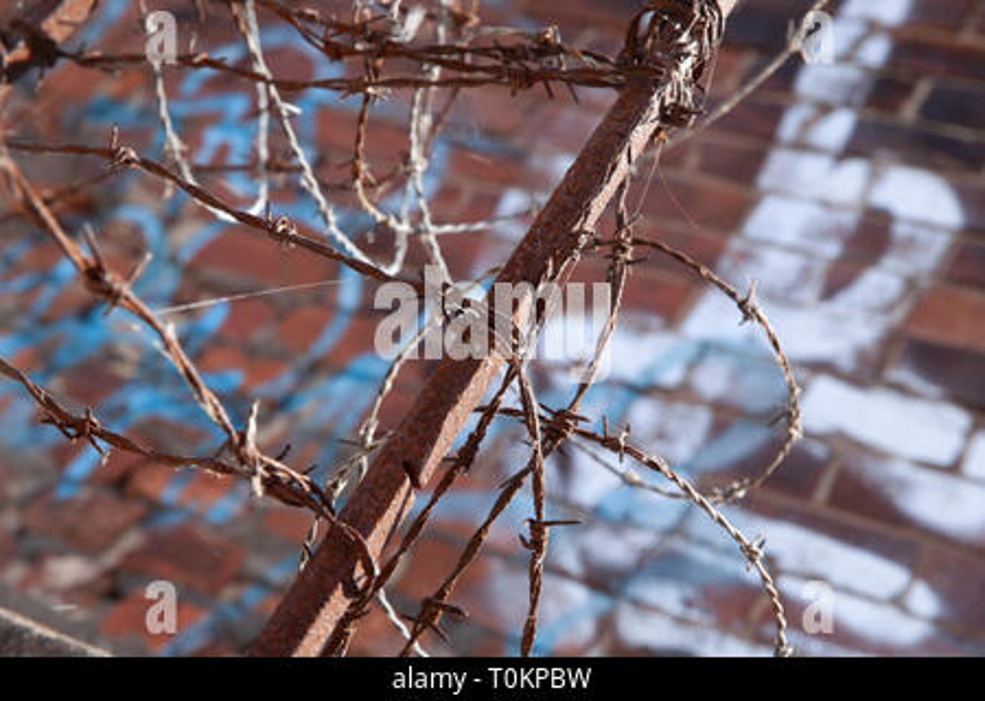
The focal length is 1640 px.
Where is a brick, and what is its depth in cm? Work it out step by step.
Location: (817, 546)
Edges: (692, 520), (911, 570)
Size in pixels = sqrt((911 - 692)**2 + (570 - 520)**2) = 225 px
Real size ~ 23.6 cm
Distance = focal length * real size / size in pixels = 1640 * 23.6 / 225 = 172.0 cm
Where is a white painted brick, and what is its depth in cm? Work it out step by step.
Location: (887, 419)
Edges: (804, 399), (964, 439)
Size in pixels = sqrt((964 - 804)**2 + (439 - 399)**2) = 165 px
Real size ~ 18.2 cm
Distance = focal length * real size / size in pixels = 1640 * 18.2 / 165 = 180.9 cm
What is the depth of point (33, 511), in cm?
182.1
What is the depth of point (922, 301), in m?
1.913
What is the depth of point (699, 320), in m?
1.956
